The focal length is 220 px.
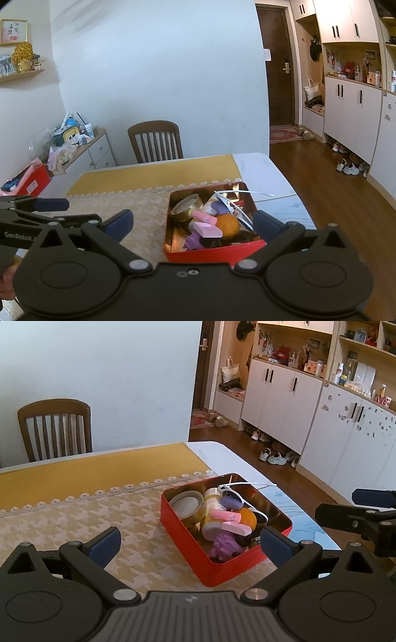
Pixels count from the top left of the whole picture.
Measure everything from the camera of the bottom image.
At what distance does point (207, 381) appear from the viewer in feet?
9.99

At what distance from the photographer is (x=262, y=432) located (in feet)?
8.53

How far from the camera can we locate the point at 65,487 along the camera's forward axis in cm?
46.1

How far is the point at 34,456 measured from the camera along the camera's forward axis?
103.9 cm

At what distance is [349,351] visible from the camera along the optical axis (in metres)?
1.53

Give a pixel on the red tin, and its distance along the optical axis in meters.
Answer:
(225,565), 0.292 meters

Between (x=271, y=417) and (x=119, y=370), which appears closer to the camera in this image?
(x=119, y=370)

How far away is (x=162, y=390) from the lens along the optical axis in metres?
1.27

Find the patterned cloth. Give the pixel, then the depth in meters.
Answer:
[43,524], 0.362 meters

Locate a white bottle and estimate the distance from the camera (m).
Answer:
(212, 499), 0.422 m

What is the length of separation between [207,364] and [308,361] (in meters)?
1.51

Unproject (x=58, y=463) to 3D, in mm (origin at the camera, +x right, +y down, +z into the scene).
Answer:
(-381, -48, 529)

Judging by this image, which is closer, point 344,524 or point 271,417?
point 344,524

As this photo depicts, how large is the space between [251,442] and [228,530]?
2419 millimetres

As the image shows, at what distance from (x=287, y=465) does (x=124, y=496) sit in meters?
2.10

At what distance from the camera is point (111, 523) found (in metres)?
0.40

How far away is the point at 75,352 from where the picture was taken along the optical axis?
2.890 feet

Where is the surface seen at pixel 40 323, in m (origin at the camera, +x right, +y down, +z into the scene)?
(-0.769, -0.775, 0.680)

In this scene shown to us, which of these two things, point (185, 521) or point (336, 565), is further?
point (185, 521)

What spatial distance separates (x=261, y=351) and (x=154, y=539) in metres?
2.65
